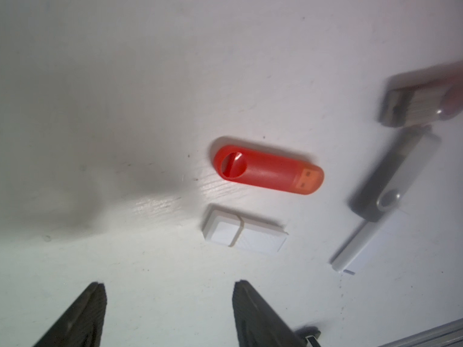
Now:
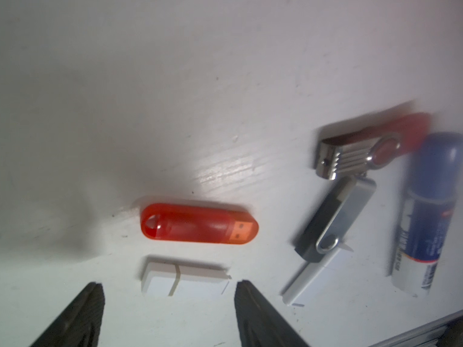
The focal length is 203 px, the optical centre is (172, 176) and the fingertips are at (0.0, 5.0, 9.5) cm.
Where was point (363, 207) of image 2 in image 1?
[426, 164]
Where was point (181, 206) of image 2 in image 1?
[253, 150]
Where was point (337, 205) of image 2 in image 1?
[400, 160]
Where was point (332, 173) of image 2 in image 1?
[402, 121]
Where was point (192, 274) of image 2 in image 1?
[254, 224]
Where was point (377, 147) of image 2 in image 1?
[449, 96]
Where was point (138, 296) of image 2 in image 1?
[196, 248]
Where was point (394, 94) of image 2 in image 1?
out of view
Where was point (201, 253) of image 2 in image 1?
[261, 206]
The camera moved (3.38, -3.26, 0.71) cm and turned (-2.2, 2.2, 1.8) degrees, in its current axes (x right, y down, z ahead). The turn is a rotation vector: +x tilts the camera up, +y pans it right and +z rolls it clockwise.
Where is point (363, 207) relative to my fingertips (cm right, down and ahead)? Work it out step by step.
Same point in image 1: (426, 164)
Lens distortion: small
With the camera's turn undone = (426, 164) rotated by (2.2, -2.2, -1.8) degrees = (407, 149)
Disparity in y = 149 - 207 = -58 px
Pixels from centre = 149 - 176 = -27 px
Depth = (focal length * move down - pixels from centre * move ahead) / disparity = (203 * (-3.26) - (-27) * 0.71) / (-58) = (-661.78 - (-19.17)) / (-58) = -642.61 / (-58) = 11.1 cm
Right of the camera = (x - centre x) * depth / focal length = (363 - 172) * 11.1 / 203 = 10.4 cm
Down from the camera = (y - centre y) * depth / focal length = (207 - 176) * 11.1 / 203 = 1.7 cm
Offset = (right, down, depth) - fingertips = (10.4, 1.7, 11.1) - (0.0, 5.0, 9.5) = (10.4, -3.3, 1.6) cm
Would the fingertips close on that exact spot? no
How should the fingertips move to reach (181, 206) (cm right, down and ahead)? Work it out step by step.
Same point in image 1: (253, 150)
Lens distortion: small
With the camera's turn undone = (253, 150) rotated by (2.2, -2.2, -1.8) degrees = (244, 140)
Disparity in y = 140 - 206 = -66 px
Pixels from centre = 140 - 176 = -36 px
Depth = (focal length * move down - pixels from centre * move ahead) / disparity = (203 * (-3.26) - (-36) * 0.71) / (-66) = (-661.78 - (-25.56)) / (-66) = -636.22 / (-66) = 9.6 cm
Right of the camera = (x - centre x) * depth / focal length = (181 - 172) * 9.6 / 203 = 0.4 cm
Down from the camera = (y - centre y) * depth / focal length = (206 - 176) * 9.6 / 203 = 1.4 cm
Offset = (right, down, depth) - fingertips = (0.4, 1.4, 9.6) - (0.0, 5.0, 9.5) = (0.4, -3.6, 0.1) cm
Would the fingertips close on that exact spot? no
